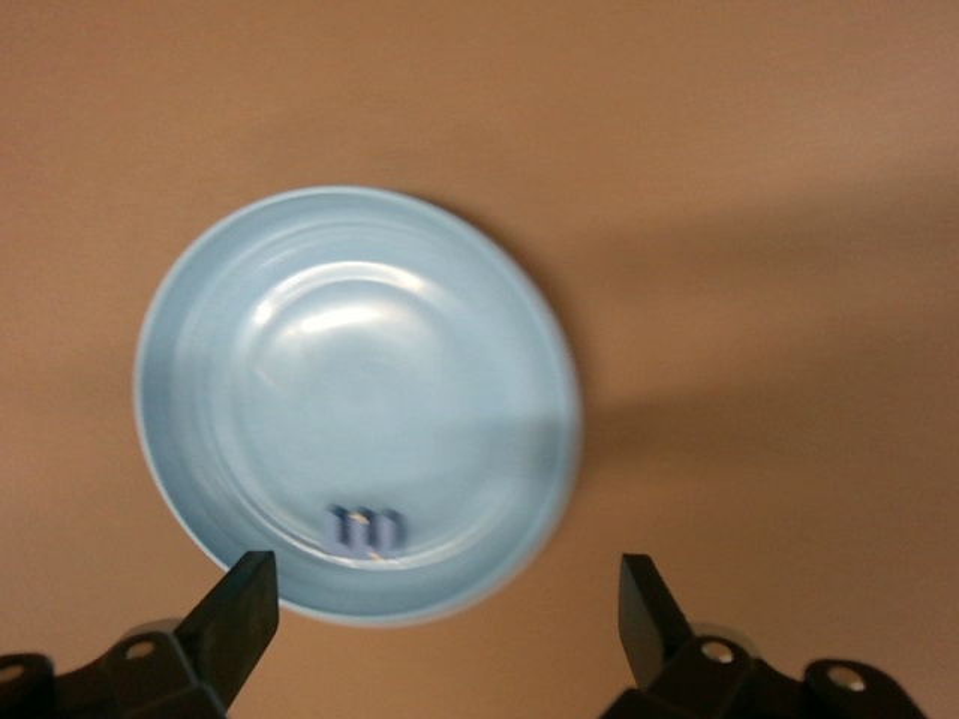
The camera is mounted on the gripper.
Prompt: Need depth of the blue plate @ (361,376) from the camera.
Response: 27.3 cm.

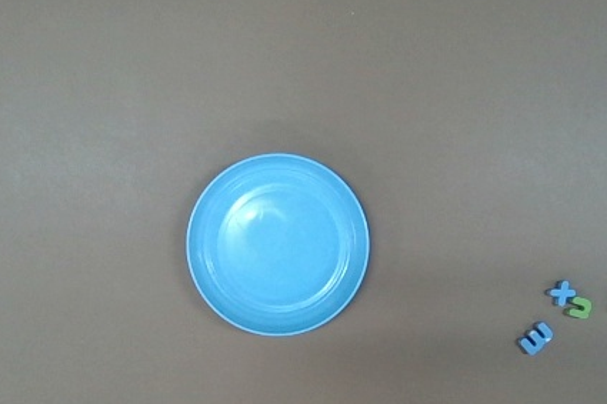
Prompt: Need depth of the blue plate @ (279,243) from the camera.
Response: 62.4 cm.

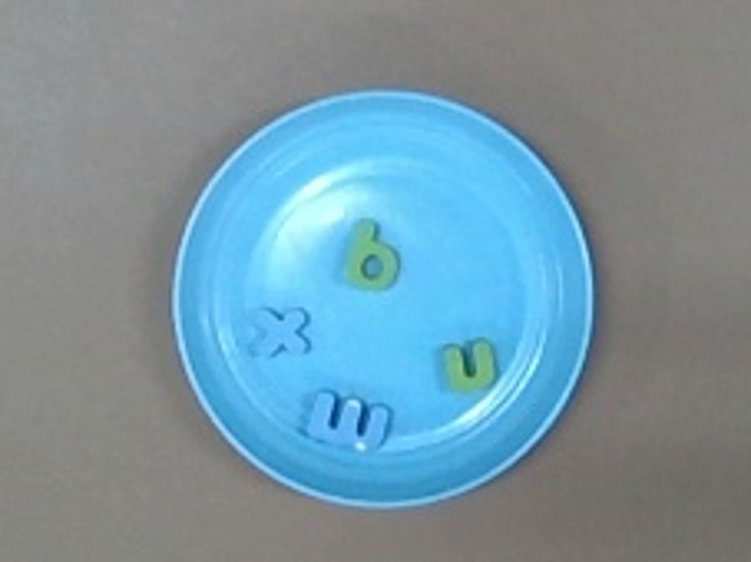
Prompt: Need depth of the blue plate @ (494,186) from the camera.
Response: 62.5 cm.

